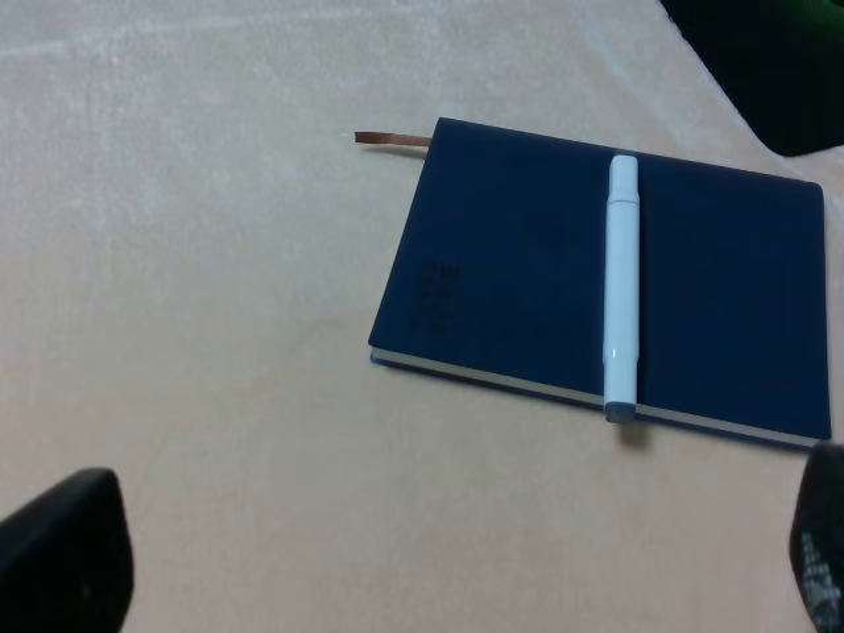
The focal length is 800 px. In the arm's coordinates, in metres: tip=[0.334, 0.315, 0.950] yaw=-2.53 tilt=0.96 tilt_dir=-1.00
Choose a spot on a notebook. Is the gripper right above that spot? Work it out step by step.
Notebook: pixel (514, 264)
Going straight down, the gripper lands: below the image
Gap right in the image: about 0.053 m
Gap up in the image: about 0.192 m
Image right, in the arm's axes = (cos(yaw), sin(yaw)) = (cos(-2.53), sin(-2.53)) = (-0.819, -0.574)
Image up, in the arm's axes = (-sin(yaw), cos(yaw)) = (0.574, -0.819)
Move = gap right * image right + gap up * image up = 0.053 * (-0.819, -0.574) + 0.192 * (0.574, -0.819) = (0.067, -0.188) m
Goal = tip + move = (0.334, 0.315) + (0.067, -0.188) = (0.401, 0.127) m
Distance to move = sqrt(0.067^2 + (-0.188)^2) = 0.200 m
Lined up (within 0.02 m)? 0.200 >= 0.02, so no
